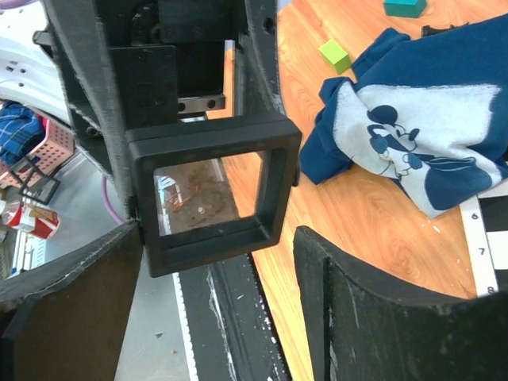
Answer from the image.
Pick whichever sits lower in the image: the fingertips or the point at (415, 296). the point at (415, 296)
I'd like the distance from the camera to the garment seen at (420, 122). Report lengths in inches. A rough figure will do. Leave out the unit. 14
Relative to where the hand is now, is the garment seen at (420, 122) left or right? right
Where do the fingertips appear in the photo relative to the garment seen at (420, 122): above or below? below
